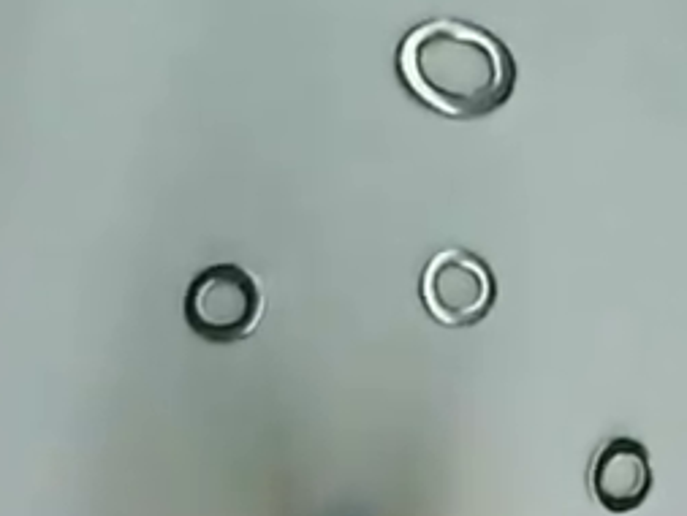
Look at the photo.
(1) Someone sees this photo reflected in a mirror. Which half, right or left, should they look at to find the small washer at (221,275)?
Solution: right
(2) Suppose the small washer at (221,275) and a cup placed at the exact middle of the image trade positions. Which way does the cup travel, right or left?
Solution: left
